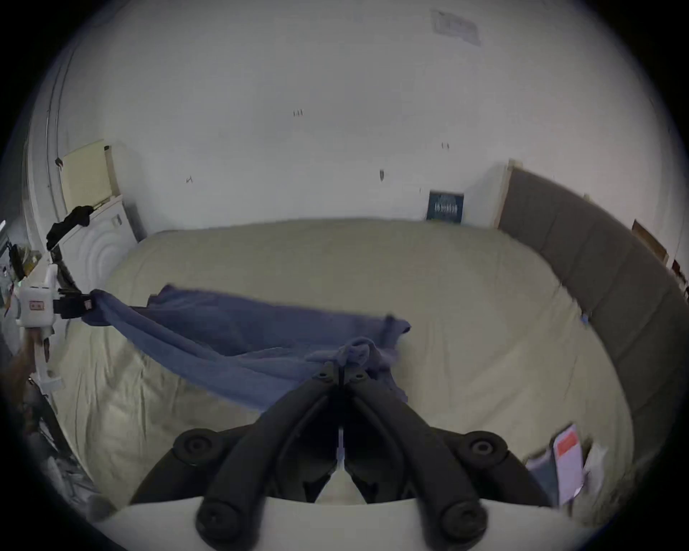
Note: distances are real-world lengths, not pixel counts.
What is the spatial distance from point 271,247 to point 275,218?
1.110 ft

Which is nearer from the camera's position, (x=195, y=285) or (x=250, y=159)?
(x=195, y=285)

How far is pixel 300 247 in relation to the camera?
2.075ft

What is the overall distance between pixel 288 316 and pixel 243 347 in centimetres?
10.5

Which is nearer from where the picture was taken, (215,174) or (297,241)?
(297,241)

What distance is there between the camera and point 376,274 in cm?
50.5

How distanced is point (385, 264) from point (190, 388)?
0.527 meters

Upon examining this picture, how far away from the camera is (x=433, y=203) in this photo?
2.709 feet

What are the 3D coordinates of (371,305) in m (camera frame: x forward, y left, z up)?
(0.422, -0.056, -0.062)

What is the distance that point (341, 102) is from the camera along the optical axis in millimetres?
599

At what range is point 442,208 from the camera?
0.829 meters

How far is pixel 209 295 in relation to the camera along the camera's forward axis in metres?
0.434

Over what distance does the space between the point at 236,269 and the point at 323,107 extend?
2.243ft

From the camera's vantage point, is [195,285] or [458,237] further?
[458,237]

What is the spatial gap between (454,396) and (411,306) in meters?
0.203

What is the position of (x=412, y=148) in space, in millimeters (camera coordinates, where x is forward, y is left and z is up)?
(694, -277, 518)

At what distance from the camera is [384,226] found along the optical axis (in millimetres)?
745

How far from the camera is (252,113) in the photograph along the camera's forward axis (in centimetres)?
61.8

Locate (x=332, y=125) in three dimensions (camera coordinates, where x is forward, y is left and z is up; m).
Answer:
(0.660, 0.049, 0.592)

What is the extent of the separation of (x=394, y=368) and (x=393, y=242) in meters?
0.429

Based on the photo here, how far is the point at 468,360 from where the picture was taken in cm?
29.7

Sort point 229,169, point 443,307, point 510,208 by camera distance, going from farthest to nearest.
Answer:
point 229,169
point 510,208
point 443,307

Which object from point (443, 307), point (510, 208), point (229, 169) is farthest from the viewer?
point (229, 169)
